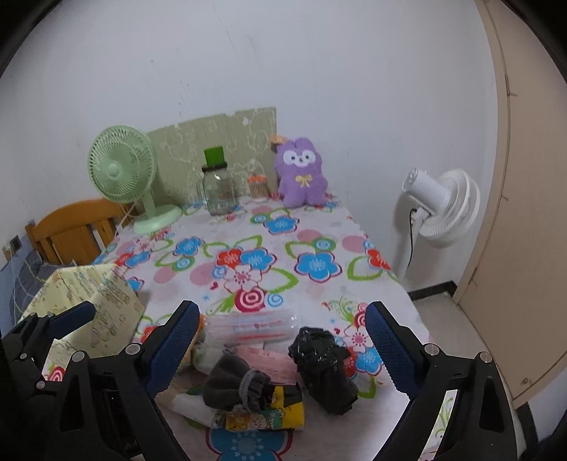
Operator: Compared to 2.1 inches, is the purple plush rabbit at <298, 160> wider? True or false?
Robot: true
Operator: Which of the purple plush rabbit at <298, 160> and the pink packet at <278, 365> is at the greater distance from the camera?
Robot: It would be the purple plush rabbit.
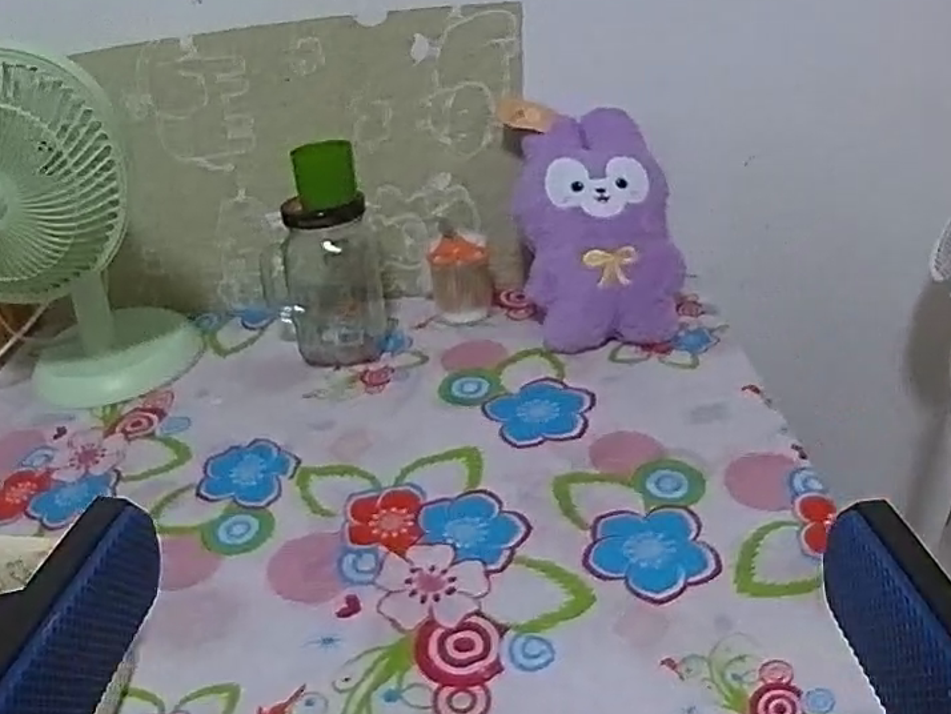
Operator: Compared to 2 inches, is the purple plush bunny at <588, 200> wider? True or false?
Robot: true
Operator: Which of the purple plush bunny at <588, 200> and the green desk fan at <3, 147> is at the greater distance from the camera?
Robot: It would be the purple plush bunny.
